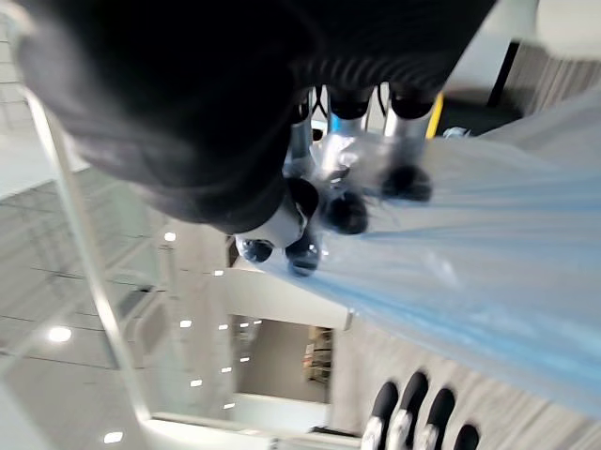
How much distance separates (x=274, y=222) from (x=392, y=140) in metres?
0.06

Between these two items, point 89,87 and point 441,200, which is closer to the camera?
point 89,87

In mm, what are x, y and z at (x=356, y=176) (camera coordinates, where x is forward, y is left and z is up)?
(103, -25, 22)

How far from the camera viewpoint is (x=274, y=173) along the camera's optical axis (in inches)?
2.74

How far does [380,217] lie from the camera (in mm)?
97

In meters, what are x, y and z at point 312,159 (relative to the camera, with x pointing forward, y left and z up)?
(0.113, -0.010, 0.030)

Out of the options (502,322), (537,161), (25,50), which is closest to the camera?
(25,50)

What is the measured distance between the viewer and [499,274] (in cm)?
10.9

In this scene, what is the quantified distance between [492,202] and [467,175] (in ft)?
0.05

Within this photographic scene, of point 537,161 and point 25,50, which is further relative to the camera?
point 537,161

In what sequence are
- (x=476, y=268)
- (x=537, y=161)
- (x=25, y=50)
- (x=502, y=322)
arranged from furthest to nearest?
(x=537, y=161)
(x=502, y=322)
(x=476, y=268)
(x=25, y=50)

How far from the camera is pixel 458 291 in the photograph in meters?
0.08

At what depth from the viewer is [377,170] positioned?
0.340 ft

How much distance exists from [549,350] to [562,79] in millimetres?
1397

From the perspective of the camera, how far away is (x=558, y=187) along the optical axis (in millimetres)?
127

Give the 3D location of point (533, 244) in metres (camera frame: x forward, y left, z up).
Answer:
(0.112, -0.095, -0.003)

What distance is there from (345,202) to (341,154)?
0.02 meters

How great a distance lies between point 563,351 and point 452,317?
63 millimetres

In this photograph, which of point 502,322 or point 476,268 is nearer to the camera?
point 476,268

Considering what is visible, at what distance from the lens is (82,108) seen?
4.0 cm

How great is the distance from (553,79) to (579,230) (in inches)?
54.93

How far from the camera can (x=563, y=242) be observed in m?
0.11

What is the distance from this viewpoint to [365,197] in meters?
0.10
